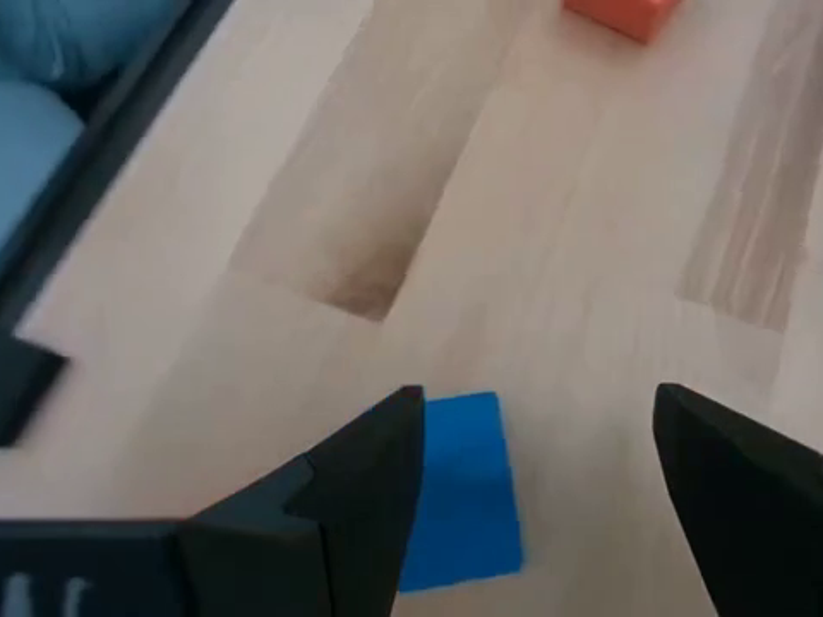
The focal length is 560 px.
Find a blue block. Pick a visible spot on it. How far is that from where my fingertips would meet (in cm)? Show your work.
Where the fingertips would meet: at (539, 406), depth ≈ 10.9 cm
Blue block: at (465, 540), depth ≈ 12.1 cm
Ahead = object depth − fingertip depth = 12.1 − 10.9 = 1.2 cm
Right of the fingertips ≈ -1.5 cm
Down from the fingertips ≈ 3.2 cm
Straight-line distance = √(ahead² + right² + down²) = √(1.2² + (-1.5)² + 3.2²) = 3.7 cm
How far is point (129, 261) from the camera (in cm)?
15.3
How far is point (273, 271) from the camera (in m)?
0.150
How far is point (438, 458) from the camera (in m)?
0.126
